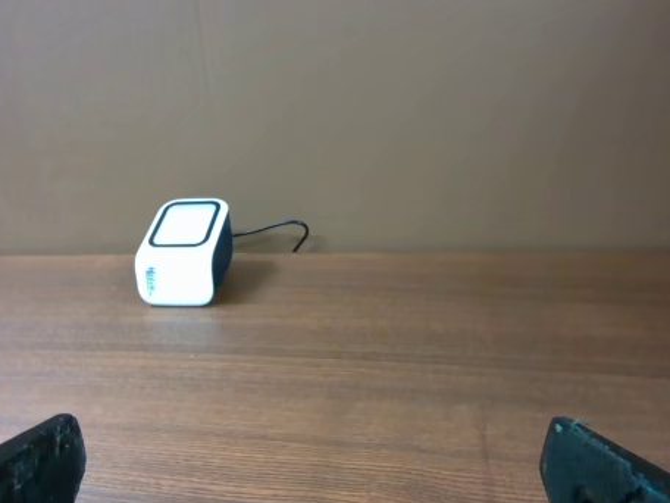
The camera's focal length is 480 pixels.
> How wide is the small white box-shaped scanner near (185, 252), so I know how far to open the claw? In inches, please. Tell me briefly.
To grasp the small white box-shaped scanner near (185, 252), the gripper must open about 4.1 inches.
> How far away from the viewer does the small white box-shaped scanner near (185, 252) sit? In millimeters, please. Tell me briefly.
The distance between the lens and the small white box-shaped scanner near (185, 252) is 515 millimeters.
